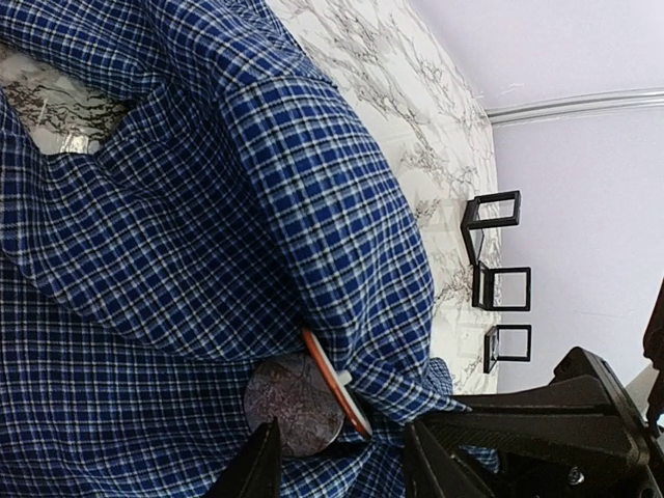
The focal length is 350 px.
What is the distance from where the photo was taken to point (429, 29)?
0.43 meters

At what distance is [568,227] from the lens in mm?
624

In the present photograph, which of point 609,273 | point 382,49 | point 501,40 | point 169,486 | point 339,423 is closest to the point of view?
point 169,486

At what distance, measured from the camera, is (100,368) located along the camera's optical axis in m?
0.10

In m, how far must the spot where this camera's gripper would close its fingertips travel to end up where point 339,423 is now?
0.02

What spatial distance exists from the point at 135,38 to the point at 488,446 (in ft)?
0.64

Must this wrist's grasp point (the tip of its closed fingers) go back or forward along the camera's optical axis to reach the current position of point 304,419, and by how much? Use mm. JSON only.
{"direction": "forward", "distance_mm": 26}

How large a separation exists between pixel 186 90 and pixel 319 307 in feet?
0.30

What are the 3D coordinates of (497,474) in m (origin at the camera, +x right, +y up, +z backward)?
(0.066, -0.091, -0.115)

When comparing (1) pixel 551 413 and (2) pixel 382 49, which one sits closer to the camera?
(1) pixel 551 413

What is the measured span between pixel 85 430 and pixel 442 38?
0.62m

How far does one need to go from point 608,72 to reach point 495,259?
0.46 metres

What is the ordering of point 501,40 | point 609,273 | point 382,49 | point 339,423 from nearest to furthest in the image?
point 339,423
point 382,49
point 501,40
point 609,273

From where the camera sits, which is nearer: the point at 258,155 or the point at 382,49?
the point at 258,155

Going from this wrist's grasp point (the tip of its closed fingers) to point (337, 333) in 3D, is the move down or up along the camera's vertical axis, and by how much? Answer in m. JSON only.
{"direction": "up", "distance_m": 0.031}

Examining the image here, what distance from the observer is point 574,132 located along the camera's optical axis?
0.62 meters

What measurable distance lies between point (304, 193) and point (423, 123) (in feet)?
1.06

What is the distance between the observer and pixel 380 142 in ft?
0.94

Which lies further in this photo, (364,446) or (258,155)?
(364,446)

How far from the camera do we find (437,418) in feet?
0.34

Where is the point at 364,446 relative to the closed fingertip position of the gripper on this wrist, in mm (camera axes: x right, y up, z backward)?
(9, -20, -28)

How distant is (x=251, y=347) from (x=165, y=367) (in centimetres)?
3.9

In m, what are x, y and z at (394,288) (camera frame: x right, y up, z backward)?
(0.018, -0.011, -0.113)

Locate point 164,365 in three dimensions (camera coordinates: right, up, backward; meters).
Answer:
(-0.069, -0.043, -0.121)

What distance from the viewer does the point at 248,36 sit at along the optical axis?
0.09 m

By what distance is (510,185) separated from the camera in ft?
2.33

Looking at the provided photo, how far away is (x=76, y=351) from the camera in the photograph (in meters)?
0.10
